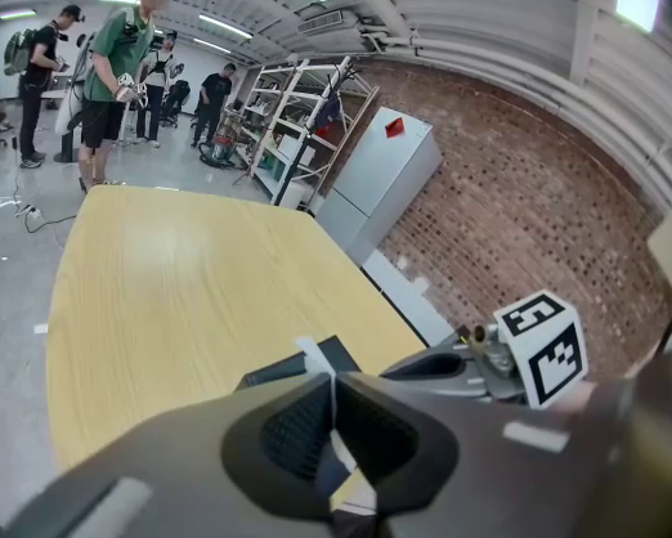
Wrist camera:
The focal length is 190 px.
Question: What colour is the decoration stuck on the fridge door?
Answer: The decoration is red.

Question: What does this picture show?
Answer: A gripper is held over a light wooden table in a workshop-like room, with a fridge against a brick wall, metal shelving and several people standing in the background.

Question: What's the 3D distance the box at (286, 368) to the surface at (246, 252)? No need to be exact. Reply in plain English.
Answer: Measured in 3D, the distance from the box at (286, 368) to the surface at (246, 252) is 10 inches.

